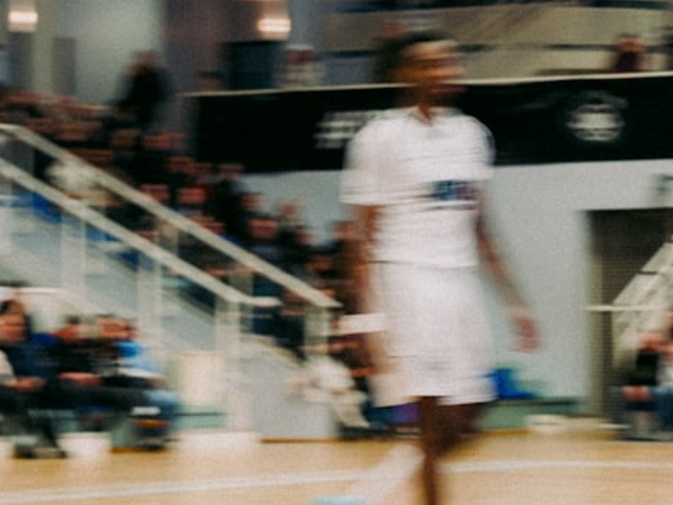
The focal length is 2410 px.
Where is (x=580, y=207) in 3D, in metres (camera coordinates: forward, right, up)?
(29.65, 3.01, 0.55)

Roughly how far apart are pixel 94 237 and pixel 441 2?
880cm

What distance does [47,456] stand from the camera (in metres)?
20.7

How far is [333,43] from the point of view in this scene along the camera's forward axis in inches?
1320

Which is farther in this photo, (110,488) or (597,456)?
(597,456)

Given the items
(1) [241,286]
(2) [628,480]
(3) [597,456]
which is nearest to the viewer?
(2) [628,480]

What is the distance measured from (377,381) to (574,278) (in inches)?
873

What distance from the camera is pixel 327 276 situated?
27.9 meters

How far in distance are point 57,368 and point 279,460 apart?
2438 millimetres

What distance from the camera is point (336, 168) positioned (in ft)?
101

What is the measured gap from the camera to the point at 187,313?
2558cm

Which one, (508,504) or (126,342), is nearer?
(508,504)

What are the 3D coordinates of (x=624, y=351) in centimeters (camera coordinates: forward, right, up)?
(2609, 313, -107)

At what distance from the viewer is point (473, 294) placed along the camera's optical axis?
8.08 metres

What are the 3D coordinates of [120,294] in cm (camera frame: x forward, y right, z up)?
(2564, -229, -44)

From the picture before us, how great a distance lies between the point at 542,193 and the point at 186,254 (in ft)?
18.6

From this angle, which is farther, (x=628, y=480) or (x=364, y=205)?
(x=628, y=480)

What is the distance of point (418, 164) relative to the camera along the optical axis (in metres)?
7.89

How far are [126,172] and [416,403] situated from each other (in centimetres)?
2110

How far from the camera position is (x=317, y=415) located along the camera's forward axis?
82.6 feet

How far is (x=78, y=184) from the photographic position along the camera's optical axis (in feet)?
88.3

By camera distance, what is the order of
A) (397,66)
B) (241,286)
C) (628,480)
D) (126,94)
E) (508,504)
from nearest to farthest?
(397,66) → (508,504) → (628,480) → (241,286) → (126,94)

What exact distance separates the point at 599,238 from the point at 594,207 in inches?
26.3
